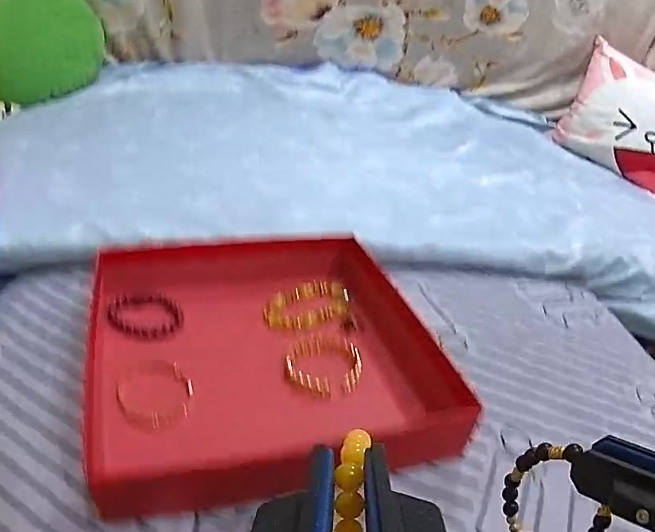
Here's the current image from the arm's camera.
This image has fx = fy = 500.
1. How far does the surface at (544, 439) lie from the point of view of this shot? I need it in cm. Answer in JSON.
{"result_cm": 34.2}
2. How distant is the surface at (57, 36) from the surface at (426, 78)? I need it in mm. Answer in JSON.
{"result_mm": 890}
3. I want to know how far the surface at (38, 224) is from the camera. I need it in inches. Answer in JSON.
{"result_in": 17.4}
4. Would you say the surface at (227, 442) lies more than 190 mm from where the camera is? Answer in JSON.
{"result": true}
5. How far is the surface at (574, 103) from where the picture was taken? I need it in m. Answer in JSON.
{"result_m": 1.122}
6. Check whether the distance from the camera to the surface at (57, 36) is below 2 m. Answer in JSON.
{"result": true}
